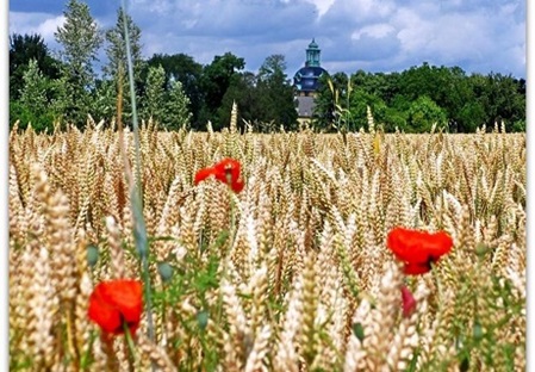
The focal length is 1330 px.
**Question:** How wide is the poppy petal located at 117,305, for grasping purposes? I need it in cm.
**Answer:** 6.3

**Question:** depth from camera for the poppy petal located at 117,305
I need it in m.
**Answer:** 1.423

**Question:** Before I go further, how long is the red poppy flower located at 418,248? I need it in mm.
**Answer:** 71

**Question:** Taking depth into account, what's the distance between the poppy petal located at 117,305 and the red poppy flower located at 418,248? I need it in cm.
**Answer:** 33.4

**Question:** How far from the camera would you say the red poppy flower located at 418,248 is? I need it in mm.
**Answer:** 1462

